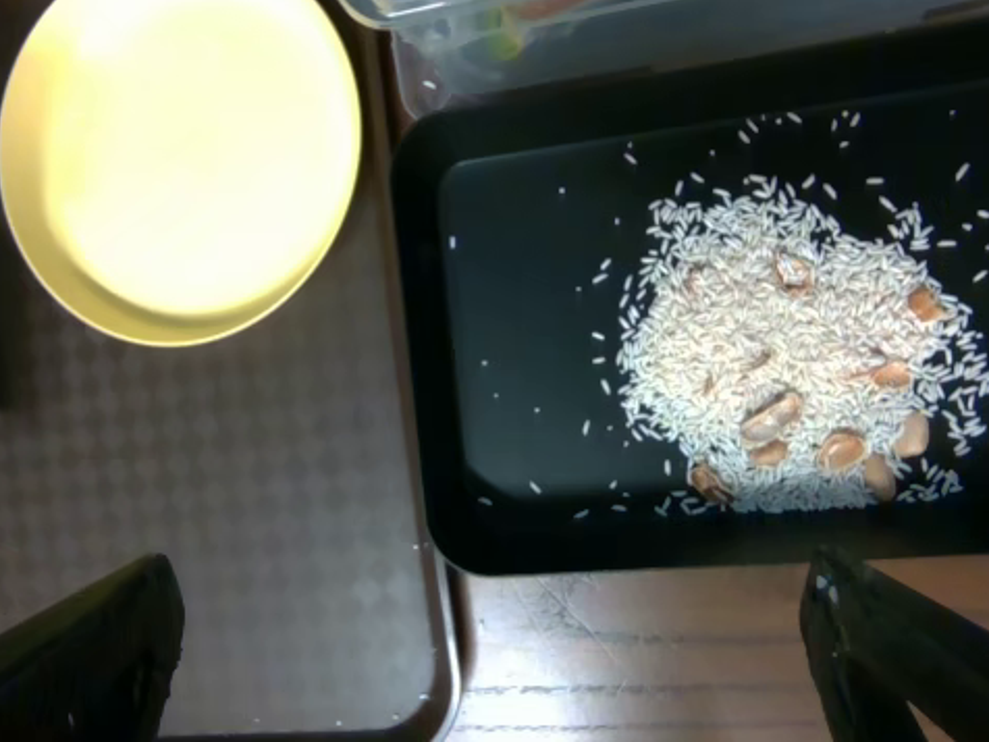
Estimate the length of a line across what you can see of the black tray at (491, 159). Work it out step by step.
Real size ≈ 19.0 cm
Edges: (768, 58), (791, 559)
Size in the image = √((791 − 768)² + (559 − 58)²) = 502 px
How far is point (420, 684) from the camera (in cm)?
31.3
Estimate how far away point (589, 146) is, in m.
0.29
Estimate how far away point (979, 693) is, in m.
0.06
